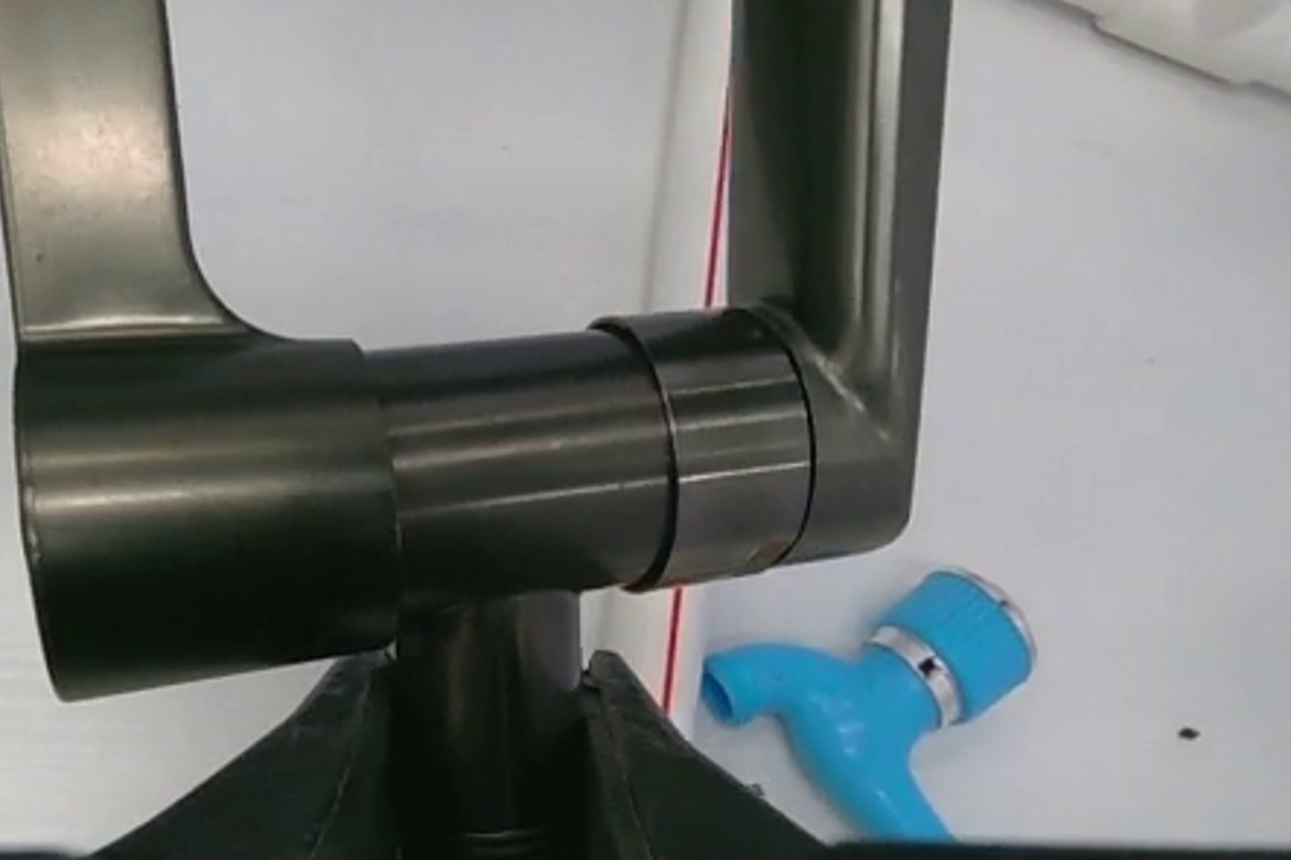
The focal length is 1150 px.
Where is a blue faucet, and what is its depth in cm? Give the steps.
Location: (864, 706)
Opposite edges: (806, 775), (962, 575)
Span in the image = √((962 - 806)² + (775 - 575)²) = 254 px
Physical span ≈ 6.9 cm
Distance = focal length · physical span / span in the image = 1150 · 6.9 / 254 = 31.2 cm
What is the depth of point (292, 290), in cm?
31.4
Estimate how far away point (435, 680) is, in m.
0.114
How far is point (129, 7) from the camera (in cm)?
10.9
